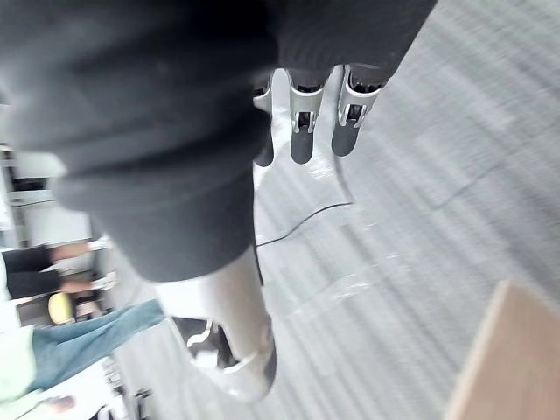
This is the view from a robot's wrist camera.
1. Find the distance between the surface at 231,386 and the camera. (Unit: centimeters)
9.2 cm.
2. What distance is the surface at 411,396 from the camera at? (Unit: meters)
0.716 m.
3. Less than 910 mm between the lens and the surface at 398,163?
Yes.
